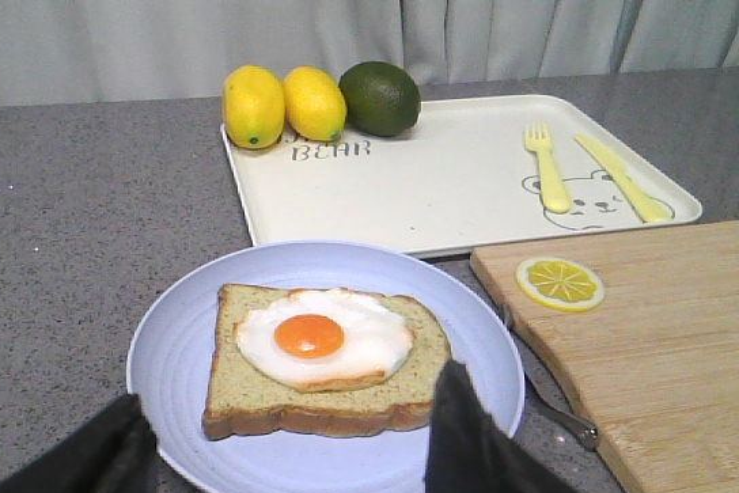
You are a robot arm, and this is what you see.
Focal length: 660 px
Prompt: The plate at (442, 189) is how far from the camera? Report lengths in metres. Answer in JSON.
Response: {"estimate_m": 0.595}

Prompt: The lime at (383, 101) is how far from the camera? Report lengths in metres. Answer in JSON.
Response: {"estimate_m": 0.639}

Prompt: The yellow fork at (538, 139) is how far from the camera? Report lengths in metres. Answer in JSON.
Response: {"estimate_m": 0.662}

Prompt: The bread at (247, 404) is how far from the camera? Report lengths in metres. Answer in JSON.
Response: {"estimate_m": 0.362}

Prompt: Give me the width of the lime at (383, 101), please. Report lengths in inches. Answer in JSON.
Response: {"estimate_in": 2.7}

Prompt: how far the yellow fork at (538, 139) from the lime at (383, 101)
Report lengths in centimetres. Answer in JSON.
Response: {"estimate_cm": 16.0}

